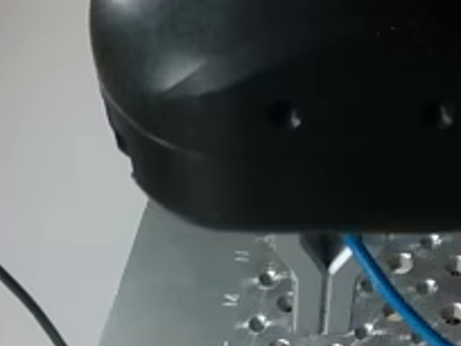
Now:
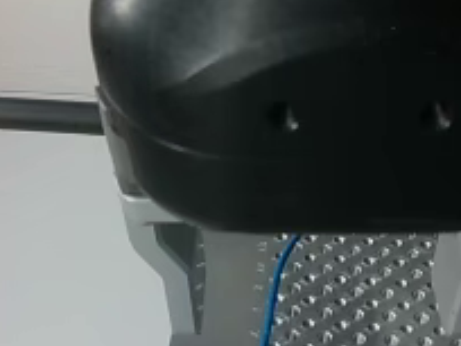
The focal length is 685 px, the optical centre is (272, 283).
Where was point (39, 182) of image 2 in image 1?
out of view
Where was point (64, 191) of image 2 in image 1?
out of view
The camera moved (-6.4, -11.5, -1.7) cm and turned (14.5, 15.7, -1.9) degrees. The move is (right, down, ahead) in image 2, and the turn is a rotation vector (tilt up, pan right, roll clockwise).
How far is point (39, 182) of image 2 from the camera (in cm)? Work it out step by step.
Match in image 1: out of view, so can't triangulate
Estimated depth ≈ 151.7 cm
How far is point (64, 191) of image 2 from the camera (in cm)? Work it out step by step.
Match in image 1: out of view, so can't triangulate
Estimated depth ≈ 149.4 cm
